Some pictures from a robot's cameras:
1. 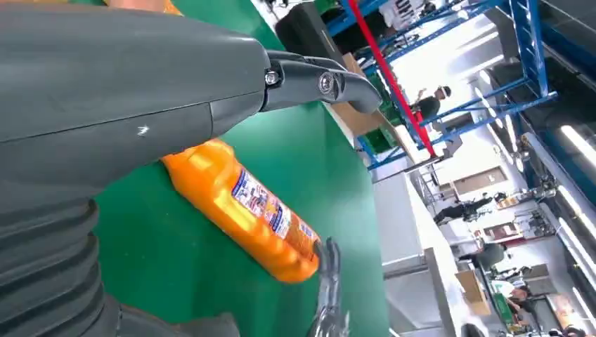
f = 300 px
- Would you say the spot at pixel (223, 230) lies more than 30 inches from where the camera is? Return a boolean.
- False
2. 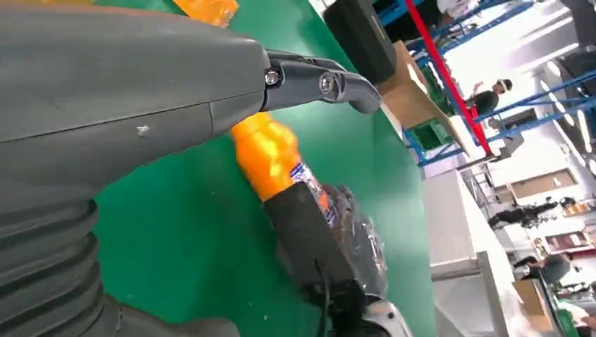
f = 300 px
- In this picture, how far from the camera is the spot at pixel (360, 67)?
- 31.2 inches
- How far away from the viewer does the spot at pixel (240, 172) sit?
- 13.7 inches
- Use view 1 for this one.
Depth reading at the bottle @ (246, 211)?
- 13.4 inches
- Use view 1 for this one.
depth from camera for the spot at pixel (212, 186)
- 12.4 inches
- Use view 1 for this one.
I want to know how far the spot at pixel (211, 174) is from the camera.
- 12.4 inches
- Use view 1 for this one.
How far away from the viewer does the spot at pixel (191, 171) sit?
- 12.1 inches
